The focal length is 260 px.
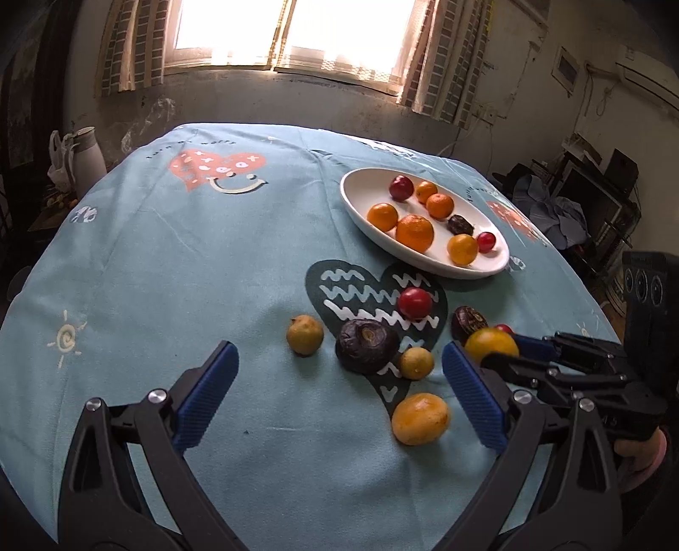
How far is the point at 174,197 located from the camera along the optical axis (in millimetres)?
259

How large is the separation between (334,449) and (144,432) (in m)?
0.122

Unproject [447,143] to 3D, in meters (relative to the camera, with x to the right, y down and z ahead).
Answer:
(0.542, -0.629, 1.122)

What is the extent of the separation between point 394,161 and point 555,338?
0.462 meters

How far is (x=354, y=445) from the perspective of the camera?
0.139 m

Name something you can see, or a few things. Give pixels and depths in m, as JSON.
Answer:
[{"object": "bench", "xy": [212, 263], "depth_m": 0.214}]

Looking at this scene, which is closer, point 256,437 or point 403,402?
point 256,437

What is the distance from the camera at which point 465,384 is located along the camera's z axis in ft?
0.289

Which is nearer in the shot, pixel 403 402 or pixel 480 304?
pixel 403 402

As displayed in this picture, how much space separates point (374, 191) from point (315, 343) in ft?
0.925

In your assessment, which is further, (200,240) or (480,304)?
(480,304)

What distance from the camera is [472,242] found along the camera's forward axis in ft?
0.926

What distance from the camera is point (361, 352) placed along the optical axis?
17.2 centimetres

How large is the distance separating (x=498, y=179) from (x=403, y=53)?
81.4cm

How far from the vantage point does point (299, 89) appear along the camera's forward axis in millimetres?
875

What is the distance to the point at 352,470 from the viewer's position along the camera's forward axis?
0.411ft

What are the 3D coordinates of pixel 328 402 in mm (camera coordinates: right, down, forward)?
(-7, 90, 159)

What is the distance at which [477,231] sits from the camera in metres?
0.376
